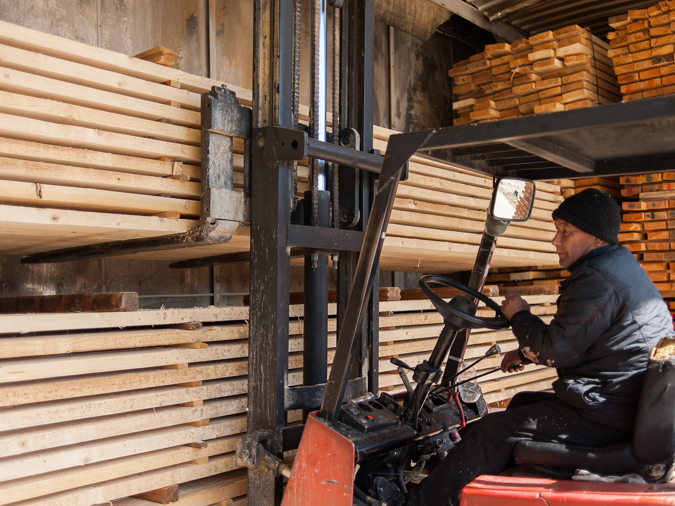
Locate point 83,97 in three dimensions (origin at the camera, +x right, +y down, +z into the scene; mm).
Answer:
(-1147, -704, 2892)

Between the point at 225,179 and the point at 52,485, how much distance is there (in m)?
1.61

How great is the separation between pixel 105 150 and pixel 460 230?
2973 millimetres

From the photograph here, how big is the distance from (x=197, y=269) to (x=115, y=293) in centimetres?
248

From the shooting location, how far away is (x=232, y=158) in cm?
329

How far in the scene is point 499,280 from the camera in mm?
7226

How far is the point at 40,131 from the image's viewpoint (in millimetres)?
2720

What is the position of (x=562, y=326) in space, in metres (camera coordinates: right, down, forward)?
(0.83, 0.27, 2.36)

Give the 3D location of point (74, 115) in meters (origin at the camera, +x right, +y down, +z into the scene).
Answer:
(-1.17, -0.61, 2.85)

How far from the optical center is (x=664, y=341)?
210 centimetres

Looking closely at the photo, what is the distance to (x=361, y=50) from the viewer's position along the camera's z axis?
12.2 ft

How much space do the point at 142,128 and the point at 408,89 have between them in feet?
16.9

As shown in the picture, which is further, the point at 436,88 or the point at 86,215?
the point at 436,88

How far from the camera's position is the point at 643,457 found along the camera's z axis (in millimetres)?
2135

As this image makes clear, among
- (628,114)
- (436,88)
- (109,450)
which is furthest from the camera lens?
(436,88)

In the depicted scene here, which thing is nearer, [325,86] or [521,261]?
[325,86]

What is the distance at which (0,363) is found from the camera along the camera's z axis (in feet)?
8.85

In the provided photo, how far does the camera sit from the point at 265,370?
3.11m

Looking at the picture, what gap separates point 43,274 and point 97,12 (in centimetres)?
195

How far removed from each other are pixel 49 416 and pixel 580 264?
7.70 feet

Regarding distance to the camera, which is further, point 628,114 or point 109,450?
point 109,450

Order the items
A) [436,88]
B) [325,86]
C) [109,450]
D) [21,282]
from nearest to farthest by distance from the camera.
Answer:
[109,450], [325,86], [21,282], [436,88]

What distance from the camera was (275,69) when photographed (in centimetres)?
327
